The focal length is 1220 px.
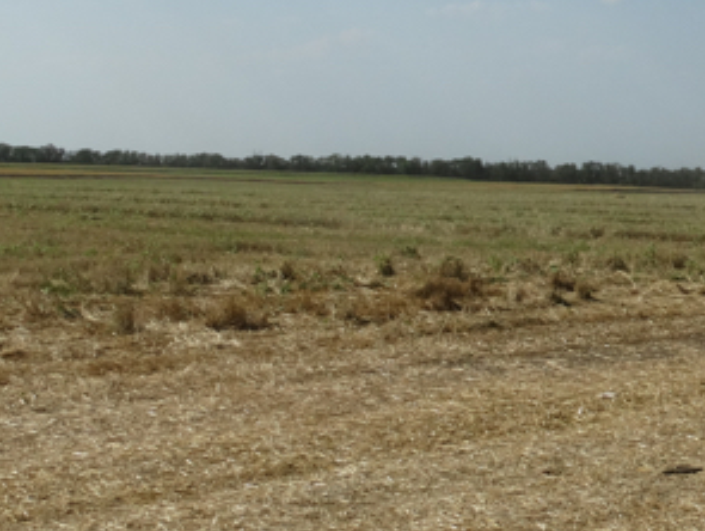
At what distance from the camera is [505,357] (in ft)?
39.3

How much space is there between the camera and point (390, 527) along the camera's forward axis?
6.31 m

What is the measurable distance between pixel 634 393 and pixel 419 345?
3.28m

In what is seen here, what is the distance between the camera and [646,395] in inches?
383

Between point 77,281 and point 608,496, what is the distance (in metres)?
11.8

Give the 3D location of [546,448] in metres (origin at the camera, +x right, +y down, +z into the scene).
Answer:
(1.27, 1.19, 7.95)

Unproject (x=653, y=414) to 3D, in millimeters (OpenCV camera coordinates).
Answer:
(2233, 1111, 8928)

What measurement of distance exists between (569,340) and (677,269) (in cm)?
768

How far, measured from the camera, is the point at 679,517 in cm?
623

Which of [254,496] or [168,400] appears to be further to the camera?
[168,400]

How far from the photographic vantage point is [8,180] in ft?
265

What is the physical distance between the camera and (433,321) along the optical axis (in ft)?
46.3

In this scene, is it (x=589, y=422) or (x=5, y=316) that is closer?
(x=589, y=422)

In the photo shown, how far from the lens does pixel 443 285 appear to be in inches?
632

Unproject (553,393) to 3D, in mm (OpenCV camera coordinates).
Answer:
(1659, 1054, 10002)

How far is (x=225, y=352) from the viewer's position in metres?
12.4

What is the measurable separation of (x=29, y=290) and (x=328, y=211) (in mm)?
30367

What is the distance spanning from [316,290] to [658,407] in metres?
8.22

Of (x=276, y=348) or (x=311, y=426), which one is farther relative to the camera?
(x=276, y=348)

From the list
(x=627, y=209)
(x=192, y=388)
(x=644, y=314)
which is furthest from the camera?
(x=627, y=209)

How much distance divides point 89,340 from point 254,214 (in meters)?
30.5

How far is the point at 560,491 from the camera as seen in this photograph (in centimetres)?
685

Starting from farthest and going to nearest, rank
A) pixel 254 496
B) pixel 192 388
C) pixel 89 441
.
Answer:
1. pixel 192 388
2. pixel 89 441
3. pixel 254 496
